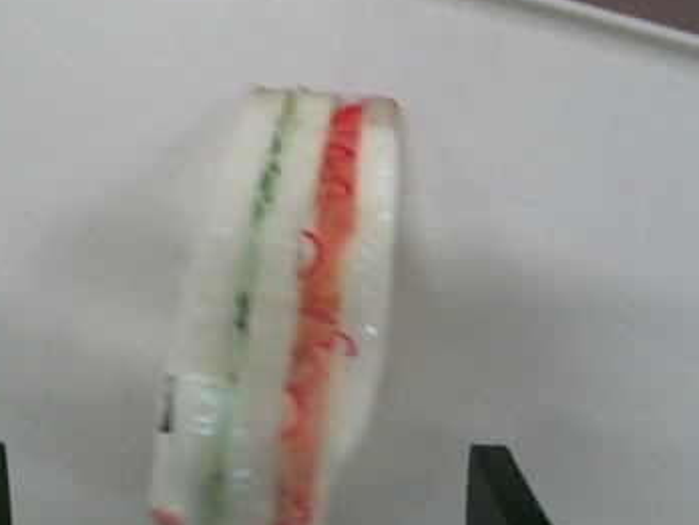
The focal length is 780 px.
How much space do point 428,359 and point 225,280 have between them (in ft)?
0.293

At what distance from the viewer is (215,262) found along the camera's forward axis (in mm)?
210

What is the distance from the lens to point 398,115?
0.248 metres

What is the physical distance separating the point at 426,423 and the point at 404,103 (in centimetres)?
10.9

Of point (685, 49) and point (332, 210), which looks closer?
point (332, 210)

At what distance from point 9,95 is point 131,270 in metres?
0.069

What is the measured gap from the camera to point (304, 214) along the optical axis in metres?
0.208

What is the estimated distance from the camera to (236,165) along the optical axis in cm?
21.5

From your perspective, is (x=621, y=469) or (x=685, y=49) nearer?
(x=685, y=49)

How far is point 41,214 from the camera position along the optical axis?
24.9cm

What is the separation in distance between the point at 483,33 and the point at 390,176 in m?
0.062

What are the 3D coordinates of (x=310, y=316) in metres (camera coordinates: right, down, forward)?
(-0.011, 0.014, 0.209)

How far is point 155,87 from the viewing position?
0.796 ft

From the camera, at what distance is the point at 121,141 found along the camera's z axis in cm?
24.6

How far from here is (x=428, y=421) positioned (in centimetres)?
27.4

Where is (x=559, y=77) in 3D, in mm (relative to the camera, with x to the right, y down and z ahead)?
(67, -60, 251)

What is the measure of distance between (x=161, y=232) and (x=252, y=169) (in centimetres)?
5.6

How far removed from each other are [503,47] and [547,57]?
0.015 m

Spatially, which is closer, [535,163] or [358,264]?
[358,264]

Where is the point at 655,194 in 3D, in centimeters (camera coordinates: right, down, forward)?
(10.0, -2.3, 26.1)

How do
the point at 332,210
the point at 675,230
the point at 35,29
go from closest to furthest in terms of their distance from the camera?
the point at 332,210 < the point at 35,29 < the point at 675,230

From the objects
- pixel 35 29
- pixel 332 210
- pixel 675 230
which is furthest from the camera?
pixel 675 230

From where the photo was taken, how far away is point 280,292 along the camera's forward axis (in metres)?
0.207
